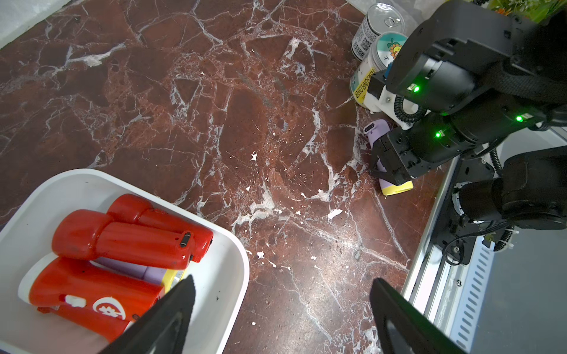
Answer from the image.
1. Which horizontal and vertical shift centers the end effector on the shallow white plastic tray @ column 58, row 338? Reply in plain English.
22.7 centimeters to the left and 14.1 centimeters down in the gripper's frame.
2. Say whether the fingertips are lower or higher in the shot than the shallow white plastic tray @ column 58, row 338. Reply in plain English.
The fingertips are higher in the shot.
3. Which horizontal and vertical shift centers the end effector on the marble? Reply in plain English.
14.7 centimeters to the left and 4.7 centimeters up in the gripper's frame.
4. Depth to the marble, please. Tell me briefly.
That's 33.2 centimeters.
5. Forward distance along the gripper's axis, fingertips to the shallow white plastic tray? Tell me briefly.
Roughly 4.7 centimeters.
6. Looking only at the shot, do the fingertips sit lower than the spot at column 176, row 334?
No.
